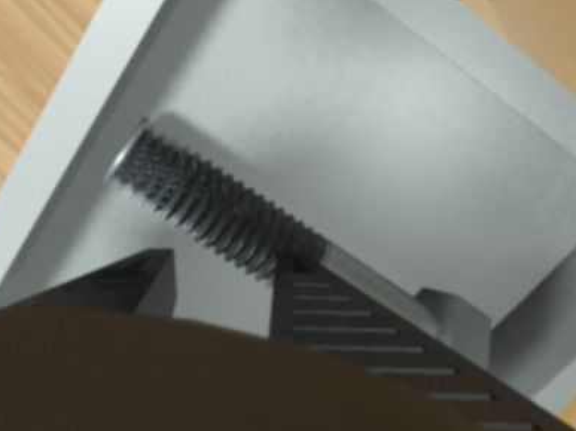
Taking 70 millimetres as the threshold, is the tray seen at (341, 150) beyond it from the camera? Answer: Yes.
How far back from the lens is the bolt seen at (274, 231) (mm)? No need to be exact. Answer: About 119 millimetres.
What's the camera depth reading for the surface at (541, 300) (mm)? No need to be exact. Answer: About 140 millimetres.
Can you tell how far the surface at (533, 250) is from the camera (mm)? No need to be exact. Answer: About 140 millimetres.
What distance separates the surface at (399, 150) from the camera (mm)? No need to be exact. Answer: About 129 millimetres.
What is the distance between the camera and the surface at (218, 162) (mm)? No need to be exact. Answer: About 130 millimetres.
